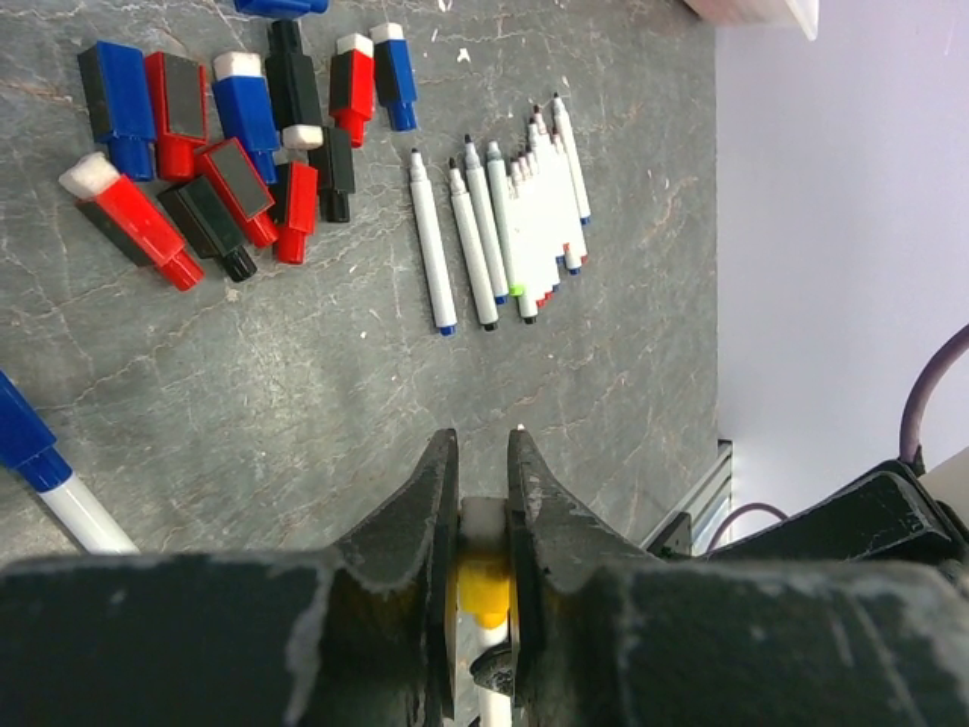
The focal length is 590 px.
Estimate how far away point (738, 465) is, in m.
0.801
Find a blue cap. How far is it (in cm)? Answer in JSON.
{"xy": [28, 453], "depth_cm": 14.0}
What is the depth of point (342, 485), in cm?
23.9
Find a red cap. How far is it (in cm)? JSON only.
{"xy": [179, 271], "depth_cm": 17.1}
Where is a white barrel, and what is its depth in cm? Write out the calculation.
Location: (432, 246)
Edges: (414, 150), (448, 333)
Apparent size = √((448 − 414)² + (333 − 150)²) = 186 px
Actual size ≈ 8.3 cm
Depth = focal length × actual size / apparent size = 590 × 8.3 / 186 = 26.3 cm
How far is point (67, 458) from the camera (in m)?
0.158
